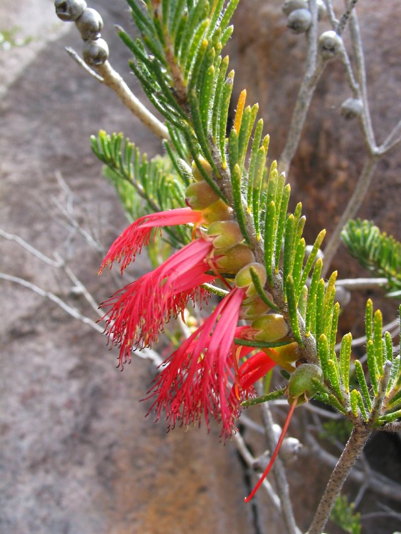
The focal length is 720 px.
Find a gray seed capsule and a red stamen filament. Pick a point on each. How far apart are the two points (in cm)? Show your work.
Gray seed capsule: at (89, 24), depth ~ 16.7 cm
Red stamen filament: at (275, 452), depth ~ 13.0 cm
Difference in the image plane ~ 9.8 cm
Depth difference = 16.7 - 13.0 = 3.7 cm
Total distance = sqrt(difference in the image plane**2 + depth difference**2) = sqrt(9.8**2 + 3.7**2) = 10.5 cm
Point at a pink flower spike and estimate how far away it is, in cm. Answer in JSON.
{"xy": [203, 372], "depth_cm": 13.4}
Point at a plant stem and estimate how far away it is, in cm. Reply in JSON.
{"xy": [339, 476], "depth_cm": 14.4}
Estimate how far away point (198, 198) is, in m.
0.129
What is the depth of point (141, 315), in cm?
13.7
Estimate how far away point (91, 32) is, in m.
0.168
